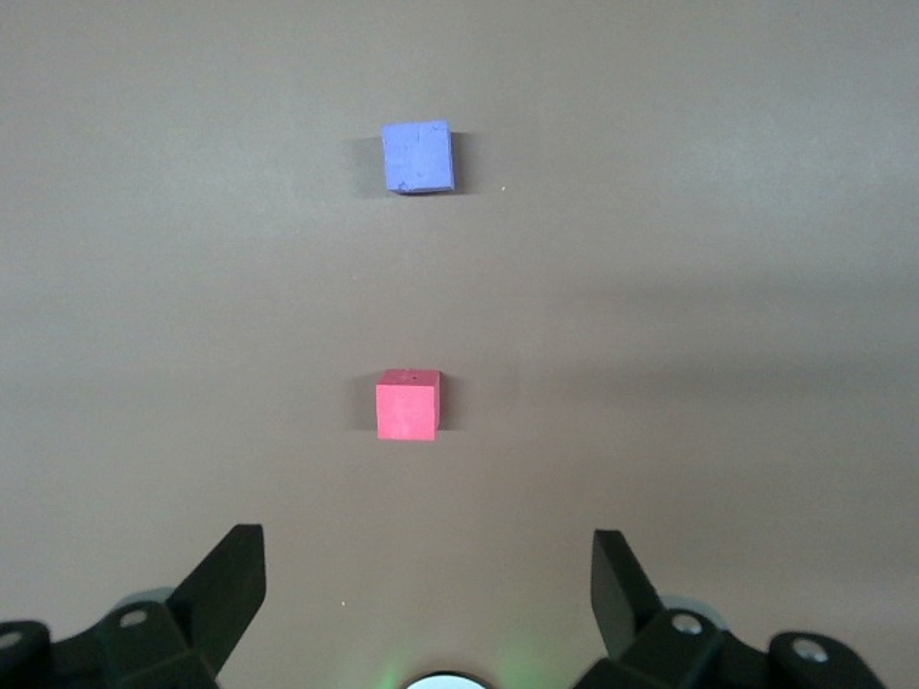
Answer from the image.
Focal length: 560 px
displacement to the purple-blue cube @ 417,147, fingertip origin, gripper axes
(in centimeters) Answer in a sentence. -> For the jaws to reach the purple-blue cube @ 417,147, they need to travel 3.4 cm to the left, 21.8 cm up and 36.8 cm forward.
left or right to line up w/ the pinkish-red block @ 407,391? Answer in a sentence. -> Relative to the end effector, the pinkish-red block @ 407,391 falls on the left.
How far is the pinkish-red block @ 407,391 in front of your fingers, counting only the direction they point? (in centimeters) Answer in a sentence. -> In the gripper's forward direction, the gap from the tips to the pinkish-red block @ 407,391 measures 40.0 cm.
